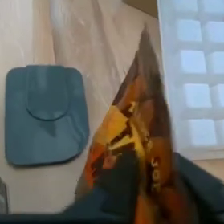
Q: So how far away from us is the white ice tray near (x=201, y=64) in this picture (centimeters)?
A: 21.5 centimeters.
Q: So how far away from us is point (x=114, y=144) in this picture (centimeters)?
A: 10.9 centimeters.
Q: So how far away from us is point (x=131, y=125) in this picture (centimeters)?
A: 9.9 centimeters.
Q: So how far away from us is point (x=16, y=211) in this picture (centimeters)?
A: 17.0 centimeters.
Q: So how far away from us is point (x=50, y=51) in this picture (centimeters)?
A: 24.7 centimeters.
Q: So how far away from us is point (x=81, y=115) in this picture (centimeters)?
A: 20.8 centimeters.
